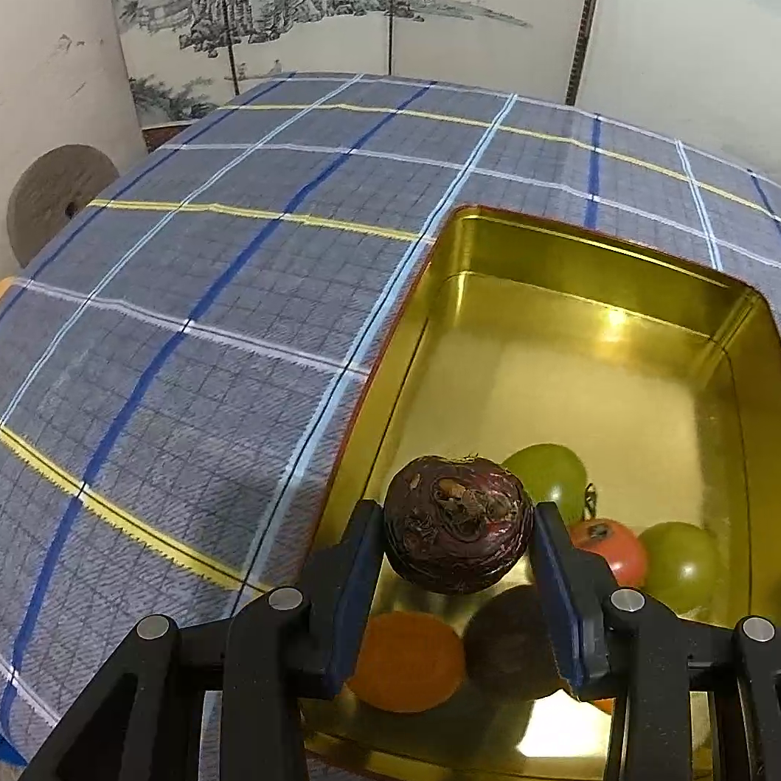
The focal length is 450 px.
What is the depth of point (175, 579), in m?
0.149
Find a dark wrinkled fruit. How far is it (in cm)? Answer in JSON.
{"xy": [458, 519], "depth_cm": 10.4}
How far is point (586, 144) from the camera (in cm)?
39.3
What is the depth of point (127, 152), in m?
1.167
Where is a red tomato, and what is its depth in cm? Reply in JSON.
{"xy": [609, 539], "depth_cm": 13.5}
